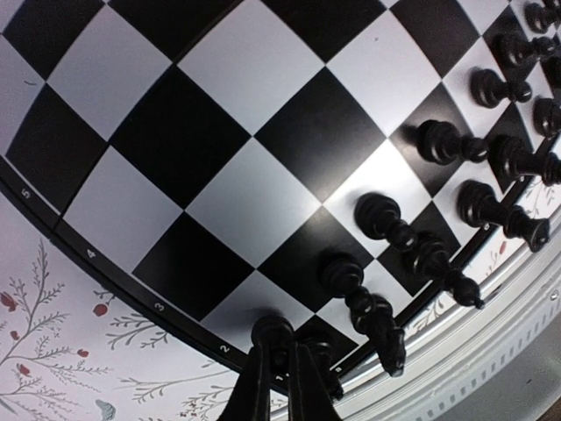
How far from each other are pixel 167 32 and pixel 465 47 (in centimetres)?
10.5

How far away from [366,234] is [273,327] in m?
0.047

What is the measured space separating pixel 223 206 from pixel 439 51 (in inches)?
3.67

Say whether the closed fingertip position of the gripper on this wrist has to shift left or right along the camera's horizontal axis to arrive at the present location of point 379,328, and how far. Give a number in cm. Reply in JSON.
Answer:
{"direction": "right", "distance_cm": 3.8}

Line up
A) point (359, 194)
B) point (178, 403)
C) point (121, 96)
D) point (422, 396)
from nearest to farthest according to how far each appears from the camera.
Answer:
point (121, 96) < point (359, 194) < point (178, 403) < point (422, 396)

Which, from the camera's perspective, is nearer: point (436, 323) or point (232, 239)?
point (232, 239)

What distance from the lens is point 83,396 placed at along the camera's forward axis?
5.15 inches

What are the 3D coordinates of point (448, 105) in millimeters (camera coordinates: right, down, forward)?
(62, -37, 93)

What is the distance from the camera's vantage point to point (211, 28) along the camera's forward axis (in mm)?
76

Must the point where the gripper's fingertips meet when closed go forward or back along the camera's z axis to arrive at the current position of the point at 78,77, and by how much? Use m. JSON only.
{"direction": "back", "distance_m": 0.021}

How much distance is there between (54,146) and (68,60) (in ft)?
0.092

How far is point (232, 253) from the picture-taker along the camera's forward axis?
98 mm

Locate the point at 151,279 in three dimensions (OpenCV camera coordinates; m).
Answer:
(-0.045, 0.026, 0.097)

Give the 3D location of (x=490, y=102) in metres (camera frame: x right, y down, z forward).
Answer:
(0.080, -0.039, 0.089)

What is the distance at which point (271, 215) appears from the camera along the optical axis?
96mm

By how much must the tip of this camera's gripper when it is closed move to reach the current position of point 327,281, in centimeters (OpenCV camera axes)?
(1.7, -2.6, 0.8)

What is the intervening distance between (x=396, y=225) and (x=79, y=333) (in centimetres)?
15.0

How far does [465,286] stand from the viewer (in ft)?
0.271

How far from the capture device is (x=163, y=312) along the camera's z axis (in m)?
0.101

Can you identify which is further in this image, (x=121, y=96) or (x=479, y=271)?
(x=479, y=271)

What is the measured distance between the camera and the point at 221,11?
0.074 meters

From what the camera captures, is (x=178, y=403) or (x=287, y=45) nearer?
(x=287, y=45)

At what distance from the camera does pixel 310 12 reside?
0.078 meters

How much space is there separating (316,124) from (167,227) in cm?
5.7

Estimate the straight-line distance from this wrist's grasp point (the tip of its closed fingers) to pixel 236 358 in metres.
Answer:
0.029

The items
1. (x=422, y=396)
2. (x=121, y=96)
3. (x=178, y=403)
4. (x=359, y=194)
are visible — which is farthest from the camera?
(x=422, y=396)

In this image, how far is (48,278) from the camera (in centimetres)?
10.6
